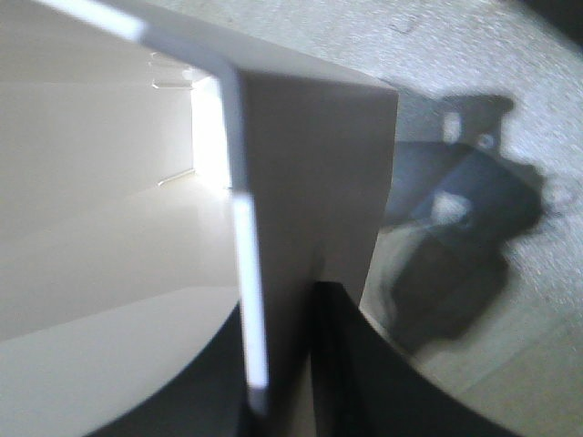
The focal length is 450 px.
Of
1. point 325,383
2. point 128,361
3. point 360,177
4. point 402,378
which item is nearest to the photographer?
point 402,378

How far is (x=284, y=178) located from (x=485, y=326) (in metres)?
0.654

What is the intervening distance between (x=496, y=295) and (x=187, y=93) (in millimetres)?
510

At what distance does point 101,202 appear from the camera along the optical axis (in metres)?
0.436

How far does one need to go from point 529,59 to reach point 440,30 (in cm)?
12.5

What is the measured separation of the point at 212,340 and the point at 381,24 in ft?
2.318

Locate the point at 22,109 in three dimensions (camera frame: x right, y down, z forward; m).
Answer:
(-0.211, -0.073, 0.351)

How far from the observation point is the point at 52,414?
0.214m

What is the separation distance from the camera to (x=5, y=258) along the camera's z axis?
1.125 ft

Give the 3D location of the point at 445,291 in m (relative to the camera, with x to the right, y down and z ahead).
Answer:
(0.230, 0.134, 0.690)

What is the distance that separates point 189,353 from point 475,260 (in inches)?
20.46

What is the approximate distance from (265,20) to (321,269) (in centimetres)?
84.1

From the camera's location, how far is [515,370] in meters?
0.649

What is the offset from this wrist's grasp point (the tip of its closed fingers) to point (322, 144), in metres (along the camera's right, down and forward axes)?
(0.007, -0.046, 0.002)

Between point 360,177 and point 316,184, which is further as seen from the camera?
point 360,177

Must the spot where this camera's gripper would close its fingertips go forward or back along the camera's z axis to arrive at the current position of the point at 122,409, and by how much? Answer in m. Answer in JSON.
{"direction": "forward", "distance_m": 0.101}

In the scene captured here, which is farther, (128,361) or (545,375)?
(545,375)

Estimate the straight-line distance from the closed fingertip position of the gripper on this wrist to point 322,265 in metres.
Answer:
0.021

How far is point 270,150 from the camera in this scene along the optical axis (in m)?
0.089

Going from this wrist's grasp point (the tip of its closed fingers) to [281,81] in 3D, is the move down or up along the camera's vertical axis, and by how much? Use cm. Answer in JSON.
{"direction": "up", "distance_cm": 5.5}

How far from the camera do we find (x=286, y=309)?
10.0cm

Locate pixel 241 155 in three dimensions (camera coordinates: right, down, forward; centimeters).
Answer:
(-0.9, -0.9, 7.9)

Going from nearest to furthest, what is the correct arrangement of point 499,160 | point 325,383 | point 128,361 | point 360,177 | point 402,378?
1. point 402,378
2. point 325,383
3. point 360,177
4. point 128,361
5. point 499,160

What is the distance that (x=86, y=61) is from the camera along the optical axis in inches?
13.75

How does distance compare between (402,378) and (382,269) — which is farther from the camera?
(382,269)

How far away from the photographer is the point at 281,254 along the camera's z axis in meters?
0.097

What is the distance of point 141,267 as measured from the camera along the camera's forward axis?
0.370 m
